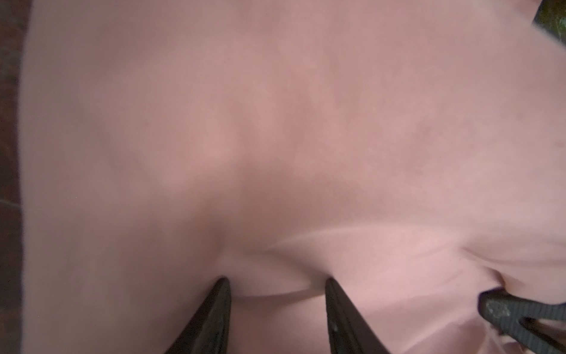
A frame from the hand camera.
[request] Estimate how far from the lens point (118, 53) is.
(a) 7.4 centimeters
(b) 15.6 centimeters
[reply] a
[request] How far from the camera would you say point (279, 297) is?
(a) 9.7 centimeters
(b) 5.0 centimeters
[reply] a
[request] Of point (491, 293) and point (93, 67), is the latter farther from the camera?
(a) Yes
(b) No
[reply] b
